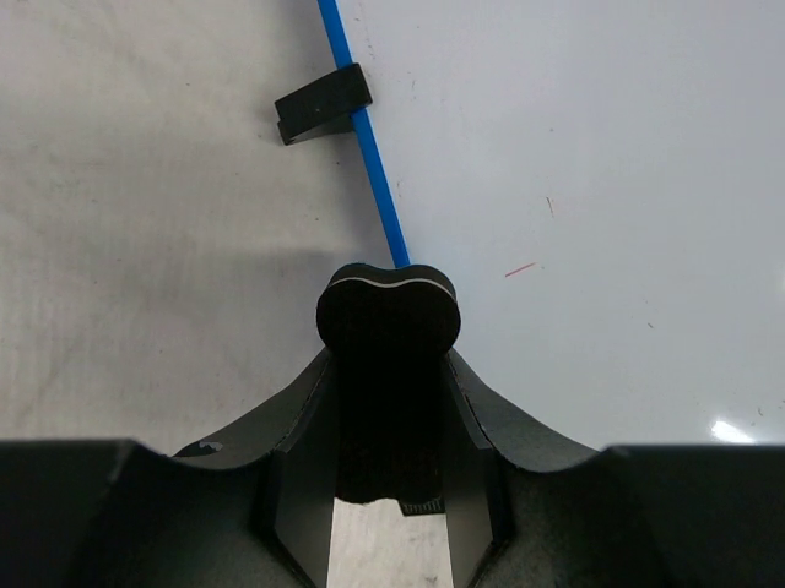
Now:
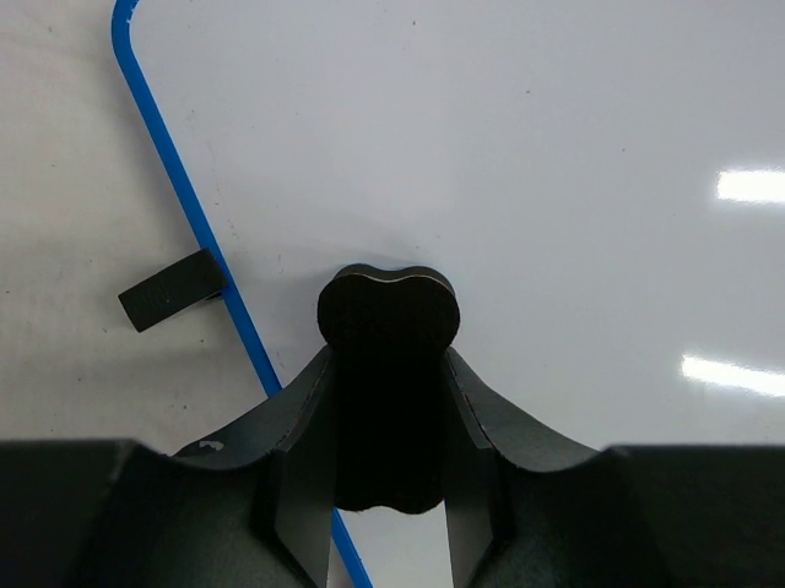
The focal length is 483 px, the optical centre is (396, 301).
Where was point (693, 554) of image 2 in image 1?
on the gripper
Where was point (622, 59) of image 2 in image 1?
out of view
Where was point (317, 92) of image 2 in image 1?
out of view
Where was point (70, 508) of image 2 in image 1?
on the gripper
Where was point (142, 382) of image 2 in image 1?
[281, 192]
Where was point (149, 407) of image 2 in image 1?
[284, 214]
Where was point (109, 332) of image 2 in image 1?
[259, 142]
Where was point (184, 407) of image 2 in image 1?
[312, 221]
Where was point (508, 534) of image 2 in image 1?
on the gripper
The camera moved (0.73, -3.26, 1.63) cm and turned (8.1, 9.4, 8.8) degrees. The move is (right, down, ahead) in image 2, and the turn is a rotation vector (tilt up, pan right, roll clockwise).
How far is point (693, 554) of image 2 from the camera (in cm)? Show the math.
In image 1: it moves with the camera, so can't triangulate
Depth by eye ≈ 3.1 cm
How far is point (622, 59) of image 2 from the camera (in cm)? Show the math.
In image 1: out of view, so can't triangulate
Depth by eye ≈ 14.0 cm
